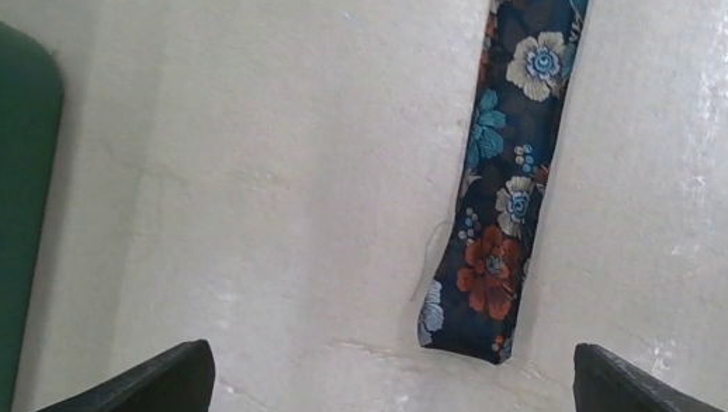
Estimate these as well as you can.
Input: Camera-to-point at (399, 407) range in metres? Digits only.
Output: 0.25
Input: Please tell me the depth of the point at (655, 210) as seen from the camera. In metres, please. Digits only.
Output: 0.23
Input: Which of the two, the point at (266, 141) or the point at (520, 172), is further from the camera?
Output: point at (266, 141)
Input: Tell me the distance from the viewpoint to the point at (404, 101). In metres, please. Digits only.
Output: 0.25
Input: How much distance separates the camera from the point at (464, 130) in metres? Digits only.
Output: 0.24
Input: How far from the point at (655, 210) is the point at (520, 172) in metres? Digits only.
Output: 0.06
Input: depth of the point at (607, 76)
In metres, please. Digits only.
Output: 0.23
